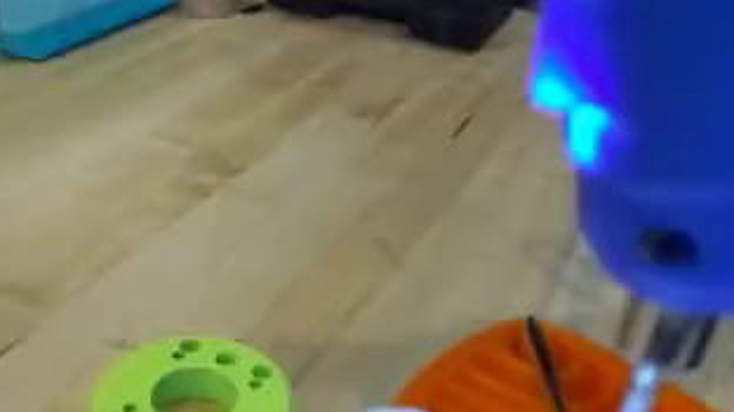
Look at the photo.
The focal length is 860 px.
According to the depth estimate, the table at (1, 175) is 563 millimetres from the camera.
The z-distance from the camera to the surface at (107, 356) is 418 millimetres.
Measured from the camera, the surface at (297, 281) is 494 millimetres away.
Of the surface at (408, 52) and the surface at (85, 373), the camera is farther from the surface at (408, 52).
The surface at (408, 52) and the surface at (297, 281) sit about 402 millimetres from each other.
